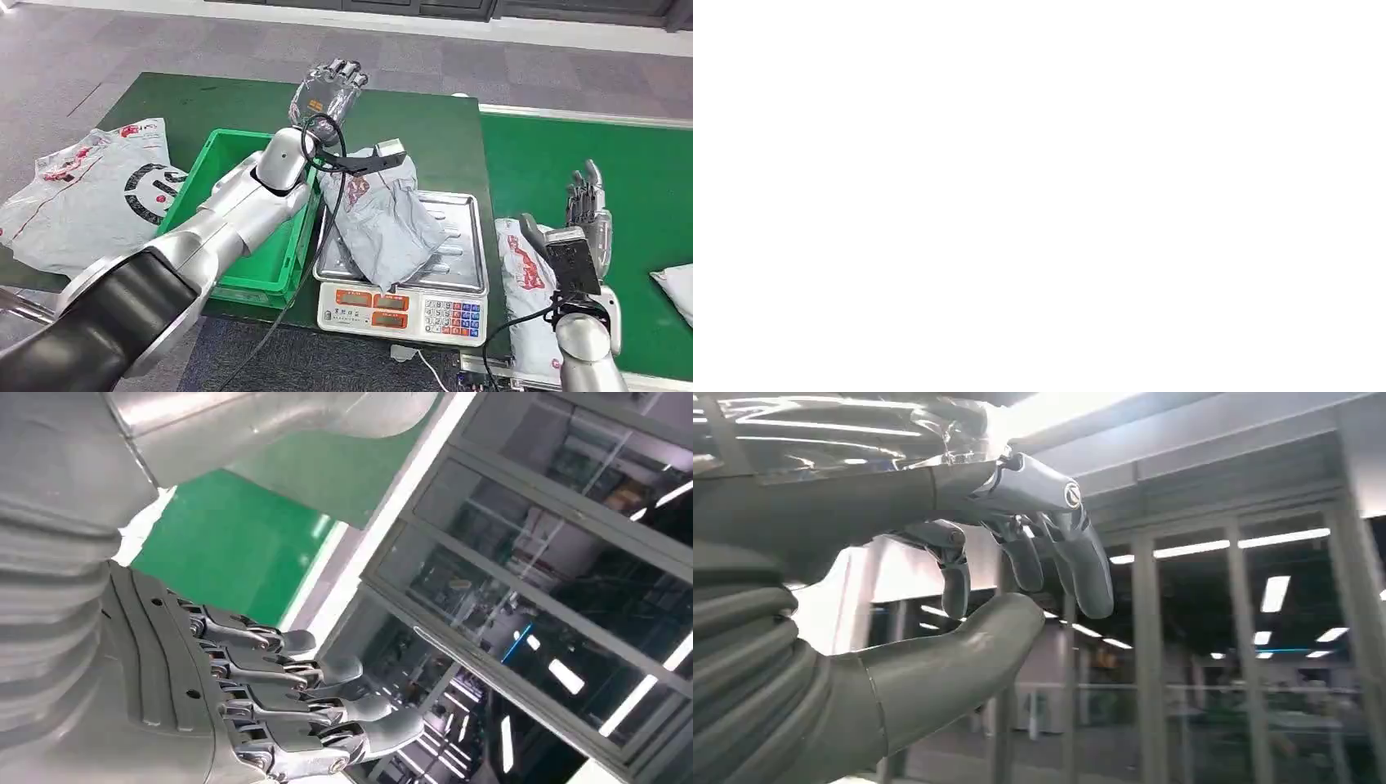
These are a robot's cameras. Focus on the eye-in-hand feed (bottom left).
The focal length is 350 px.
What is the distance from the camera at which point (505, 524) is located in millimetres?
2533

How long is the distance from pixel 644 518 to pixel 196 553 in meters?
2.75

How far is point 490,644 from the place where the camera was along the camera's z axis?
2.58 meters

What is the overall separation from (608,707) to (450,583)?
1310 millimetres

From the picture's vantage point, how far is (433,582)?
2.73m

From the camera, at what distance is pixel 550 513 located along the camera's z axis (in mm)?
2421

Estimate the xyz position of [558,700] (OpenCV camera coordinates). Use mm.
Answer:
(1455, 767, 2420)

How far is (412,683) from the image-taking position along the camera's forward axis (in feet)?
9.03

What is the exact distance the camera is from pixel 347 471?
0.61 meters

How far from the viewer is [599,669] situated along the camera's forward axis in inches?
91.73

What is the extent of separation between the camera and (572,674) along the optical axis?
238.9 cm

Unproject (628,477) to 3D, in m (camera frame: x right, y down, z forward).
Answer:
(1.812, -0.729, 2.255)

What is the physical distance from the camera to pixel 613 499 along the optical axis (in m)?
2.29

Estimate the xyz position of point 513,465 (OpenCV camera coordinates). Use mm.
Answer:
(1177, -885, 2482)

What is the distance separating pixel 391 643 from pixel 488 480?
1423mm

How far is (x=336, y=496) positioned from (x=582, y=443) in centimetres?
248.0

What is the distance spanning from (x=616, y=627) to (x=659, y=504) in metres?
0.81

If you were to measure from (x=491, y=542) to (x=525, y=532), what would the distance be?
9.08 inches
